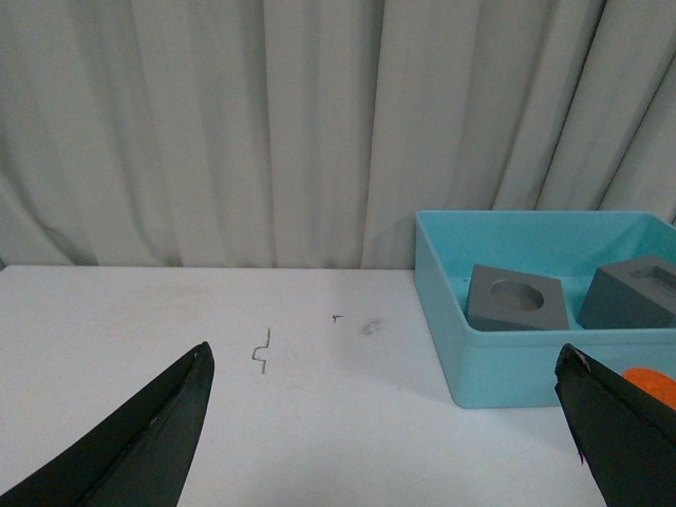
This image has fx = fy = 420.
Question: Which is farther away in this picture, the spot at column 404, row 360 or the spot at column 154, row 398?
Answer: The spot at column 404, row 360

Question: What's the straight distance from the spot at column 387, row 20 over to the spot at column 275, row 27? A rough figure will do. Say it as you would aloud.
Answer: Eleven centimetres

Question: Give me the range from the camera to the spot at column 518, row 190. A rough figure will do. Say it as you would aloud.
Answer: Fifty-four centimetres

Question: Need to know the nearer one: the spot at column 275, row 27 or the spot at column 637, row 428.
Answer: The spot at column 637, row 428

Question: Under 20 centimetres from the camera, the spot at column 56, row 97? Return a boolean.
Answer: False

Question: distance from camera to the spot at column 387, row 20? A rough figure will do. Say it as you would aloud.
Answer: Forty-one centimetres

